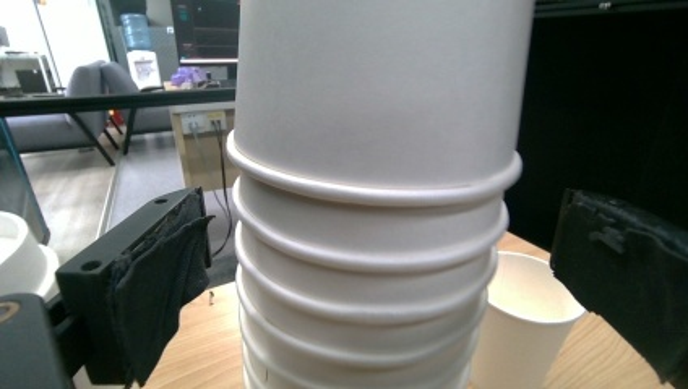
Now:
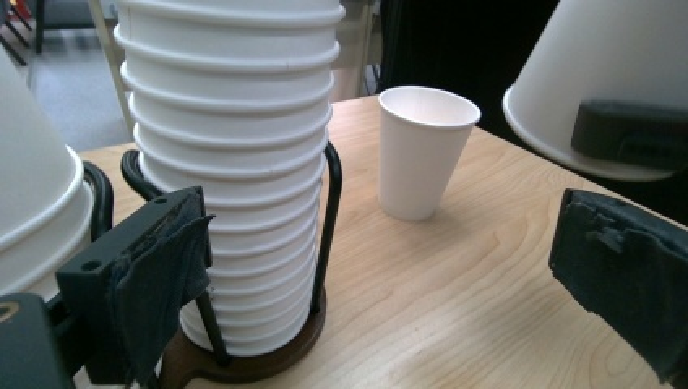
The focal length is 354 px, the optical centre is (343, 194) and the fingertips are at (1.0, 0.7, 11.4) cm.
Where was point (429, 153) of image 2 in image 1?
[528, 347]
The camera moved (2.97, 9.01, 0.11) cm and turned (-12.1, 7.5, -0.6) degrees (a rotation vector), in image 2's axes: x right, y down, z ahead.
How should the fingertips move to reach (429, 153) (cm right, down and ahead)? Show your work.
In image 1: (528, 347)
Lens distortion: small
Corrected for the turn = (528, 347) rotated by (12.1, -7.5, 0.6) degrees = (462, 260)
Shift in y = 260 - 153 = 107 px
Pixels from centre = 260 - 194 = 66 px
Depth = (focal length * move down - pixels from centre * move ahead) / shift = (354 * 9.01 - 66 * 0.11) / 107 = (3189.54 - 7.26) / 107 = 3182.28 / 107 = 29.7 cm
Right of the camera = (x - centre x) * depth / focal length = (429 - 343) * 29.7 / 354 = 7.2 cm
Down from the camera = (y - centre y) * depth / focal length = (153 - 194) * 29.7 / 354 = -3.4 cm
Offset = (right, down, depth) - fingertips = (7.2, -3.4, 29.7) - (1.0, 0.7, 11.4) = (6.2, -4.1, 18.3) cm
Between the fingers? no
